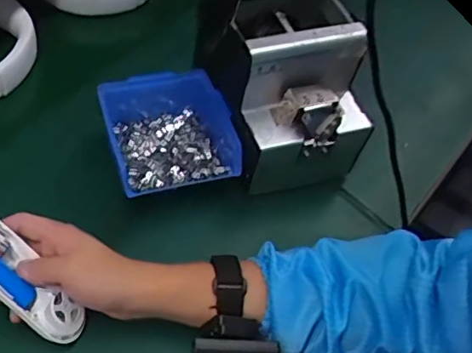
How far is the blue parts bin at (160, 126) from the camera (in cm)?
58.5
